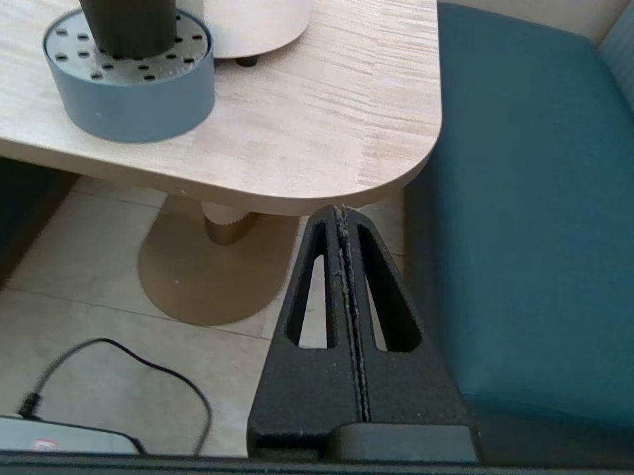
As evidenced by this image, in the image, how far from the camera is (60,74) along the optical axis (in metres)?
0.285

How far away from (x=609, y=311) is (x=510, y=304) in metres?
0.165

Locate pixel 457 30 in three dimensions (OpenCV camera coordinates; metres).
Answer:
(0.383, -0.569, 1.178)

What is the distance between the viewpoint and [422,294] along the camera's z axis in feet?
2.545

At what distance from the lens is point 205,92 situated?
0.329 m

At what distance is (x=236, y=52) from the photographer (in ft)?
1.226

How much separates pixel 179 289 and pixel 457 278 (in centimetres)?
67.4

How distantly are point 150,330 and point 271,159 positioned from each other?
2.586ft

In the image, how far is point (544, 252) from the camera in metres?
0.726

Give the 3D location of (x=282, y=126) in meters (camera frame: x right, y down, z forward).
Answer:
(-0.029, -0.092, 0.353)

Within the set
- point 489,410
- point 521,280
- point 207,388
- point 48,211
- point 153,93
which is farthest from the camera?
point 48,211

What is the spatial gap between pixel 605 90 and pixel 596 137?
0.740 ft

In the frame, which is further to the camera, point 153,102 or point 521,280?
point 521,280

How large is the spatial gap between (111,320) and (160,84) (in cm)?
83.3

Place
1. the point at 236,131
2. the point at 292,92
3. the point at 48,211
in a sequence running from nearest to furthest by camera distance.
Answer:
the point at 236,131 < the point at 292,92 < the point at 48,211

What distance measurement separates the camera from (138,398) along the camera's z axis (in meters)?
0.884

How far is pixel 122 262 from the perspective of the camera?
1064 millimetres

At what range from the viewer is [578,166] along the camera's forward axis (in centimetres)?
88.5

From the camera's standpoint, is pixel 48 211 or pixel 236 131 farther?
pixel 48 211

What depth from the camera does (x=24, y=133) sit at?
0.304 meters

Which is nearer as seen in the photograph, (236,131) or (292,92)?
(236,131)

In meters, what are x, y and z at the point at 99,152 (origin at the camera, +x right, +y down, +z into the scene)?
(-0.159, -0.062, 0.303)

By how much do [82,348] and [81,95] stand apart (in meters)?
0.810
